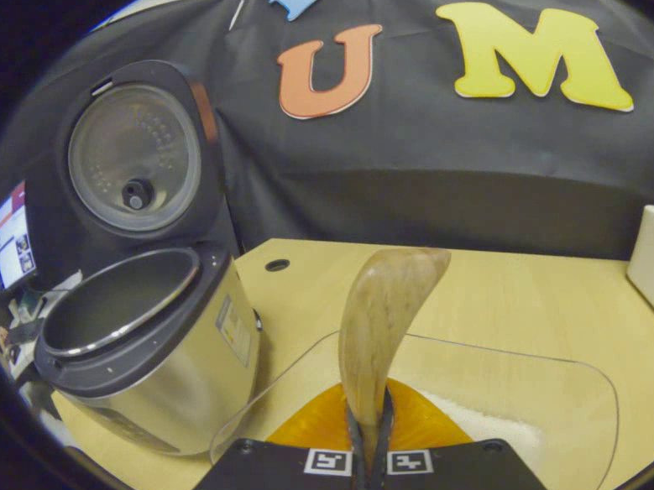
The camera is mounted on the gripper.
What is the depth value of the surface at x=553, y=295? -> I'd estimate 12.4 in.
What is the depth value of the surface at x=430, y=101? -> I'd estimate 18.8 in.
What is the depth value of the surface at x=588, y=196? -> I'd estimate 13.4 in.
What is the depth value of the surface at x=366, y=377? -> I'd estimate 3.5 in.
